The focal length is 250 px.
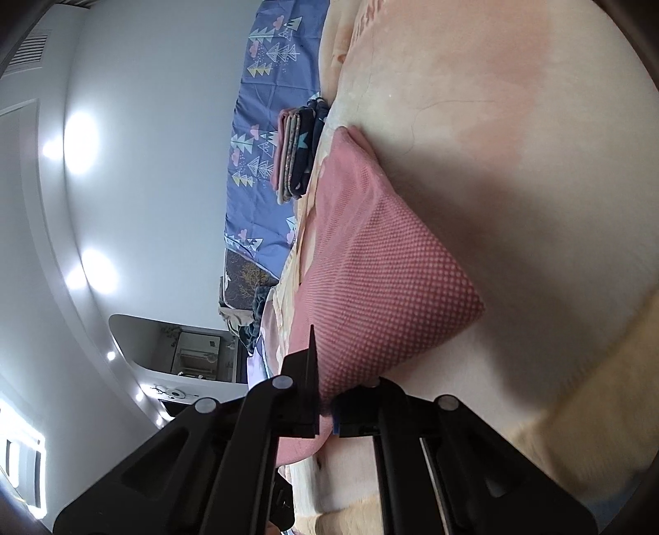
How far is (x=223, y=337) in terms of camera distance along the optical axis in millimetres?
3827

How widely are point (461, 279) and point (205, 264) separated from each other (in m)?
1.873

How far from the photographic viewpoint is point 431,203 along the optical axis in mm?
123

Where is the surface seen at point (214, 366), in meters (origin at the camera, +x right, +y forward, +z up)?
(-1.822, 3.616, -1.585)

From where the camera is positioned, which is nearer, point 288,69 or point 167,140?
point 288,69

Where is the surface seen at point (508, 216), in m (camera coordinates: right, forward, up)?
(0.069, 0.077, 0.020)

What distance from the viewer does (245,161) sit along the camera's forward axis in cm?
117.7

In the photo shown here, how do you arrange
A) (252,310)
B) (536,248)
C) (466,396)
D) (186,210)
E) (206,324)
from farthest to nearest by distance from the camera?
(206,324)
(252,310)
(186,210)
(466,396)
(536,248)

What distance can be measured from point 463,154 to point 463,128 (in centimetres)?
1.4

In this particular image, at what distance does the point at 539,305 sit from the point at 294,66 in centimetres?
123.8

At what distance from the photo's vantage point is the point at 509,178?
0.075 metres

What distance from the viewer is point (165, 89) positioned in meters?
0.972

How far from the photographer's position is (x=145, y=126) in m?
1.068

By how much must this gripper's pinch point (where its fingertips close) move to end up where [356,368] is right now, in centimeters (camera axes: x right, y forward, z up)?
(0.9, -4.9, 0.3)

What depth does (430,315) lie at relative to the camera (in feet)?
0.248

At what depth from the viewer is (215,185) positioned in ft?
4.489

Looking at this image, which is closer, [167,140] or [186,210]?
[167,140]

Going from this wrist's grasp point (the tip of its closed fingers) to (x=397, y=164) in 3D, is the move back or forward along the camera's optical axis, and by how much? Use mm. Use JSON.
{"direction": "forward", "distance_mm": 26}

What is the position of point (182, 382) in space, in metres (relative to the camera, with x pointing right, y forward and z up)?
(-1.889, 2.684, -1.494)

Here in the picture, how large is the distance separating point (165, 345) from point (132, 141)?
3.449 meters

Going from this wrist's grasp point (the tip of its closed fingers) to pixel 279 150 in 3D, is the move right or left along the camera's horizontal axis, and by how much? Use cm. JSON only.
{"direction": "left", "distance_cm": 11.3}

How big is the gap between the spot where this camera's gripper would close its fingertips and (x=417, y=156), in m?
0.116

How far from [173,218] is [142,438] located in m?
3.633

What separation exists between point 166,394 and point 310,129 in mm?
3875

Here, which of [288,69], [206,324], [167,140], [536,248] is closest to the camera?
[536,248]

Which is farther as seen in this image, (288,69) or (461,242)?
(288,69)

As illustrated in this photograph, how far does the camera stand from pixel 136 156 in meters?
1.158
